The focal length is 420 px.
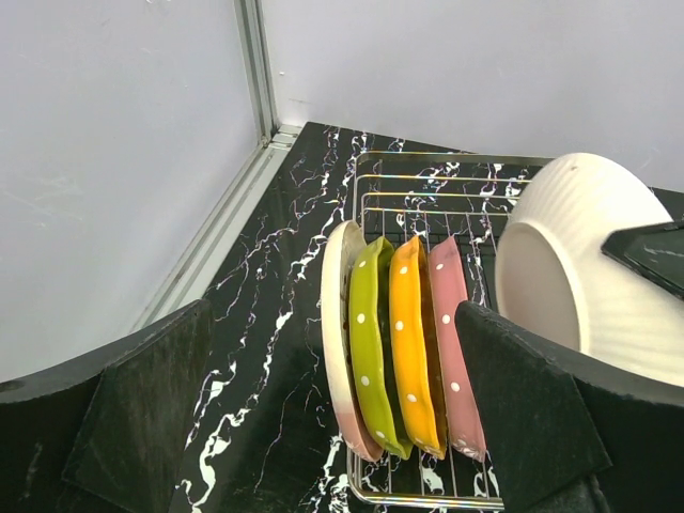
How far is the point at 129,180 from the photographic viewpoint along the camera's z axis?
1.592 ft

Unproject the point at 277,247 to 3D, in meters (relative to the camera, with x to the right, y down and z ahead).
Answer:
(-0.093, -0.018, 0.585)

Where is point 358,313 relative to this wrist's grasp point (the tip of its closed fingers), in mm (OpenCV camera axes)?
(13, 20, 156)

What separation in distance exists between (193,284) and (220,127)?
0.25 m

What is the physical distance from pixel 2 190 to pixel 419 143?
0.59m

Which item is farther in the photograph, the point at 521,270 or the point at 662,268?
the point at 521,270

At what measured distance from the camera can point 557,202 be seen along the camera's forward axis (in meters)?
0.26

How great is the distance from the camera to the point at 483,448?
1.013 feet

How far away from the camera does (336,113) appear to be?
0.74 m

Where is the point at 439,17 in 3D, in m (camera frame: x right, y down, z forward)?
(0.132, -0.333, 0.567)

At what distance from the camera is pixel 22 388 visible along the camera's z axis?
73mm

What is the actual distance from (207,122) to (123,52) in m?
0.18

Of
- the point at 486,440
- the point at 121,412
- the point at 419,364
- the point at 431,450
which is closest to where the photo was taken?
the point at 121,412

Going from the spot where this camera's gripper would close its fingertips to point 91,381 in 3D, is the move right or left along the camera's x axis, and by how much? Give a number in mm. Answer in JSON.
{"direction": "left", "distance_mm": 46}

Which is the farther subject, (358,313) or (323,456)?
(323,456)

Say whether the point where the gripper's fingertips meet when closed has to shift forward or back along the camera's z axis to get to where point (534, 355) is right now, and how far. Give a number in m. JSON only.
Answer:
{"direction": "back", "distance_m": 0.056}

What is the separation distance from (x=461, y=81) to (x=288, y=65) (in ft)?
0.93

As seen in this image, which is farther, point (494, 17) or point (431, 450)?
point (494, 17)

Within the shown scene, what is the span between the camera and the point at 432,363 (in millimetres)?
314

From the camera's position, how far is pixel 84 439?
7.4cm

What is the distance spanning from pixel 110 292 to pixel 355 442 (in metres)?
0.36

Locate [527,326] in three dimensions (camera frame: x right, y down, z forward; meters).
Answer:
(0.134, 0.048, 0.301)

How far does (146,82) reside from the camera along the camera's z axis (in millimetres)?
471

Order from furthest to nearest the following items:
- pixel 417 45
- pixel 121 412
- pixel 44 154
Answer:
pixel 417 45 → pixel 44 154 → pixel 121 412

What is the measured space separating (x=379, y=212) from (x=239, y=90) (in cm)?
30.6

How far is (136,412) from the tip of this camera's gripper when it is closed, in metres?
0.07

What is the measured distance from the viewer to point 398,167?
692mm
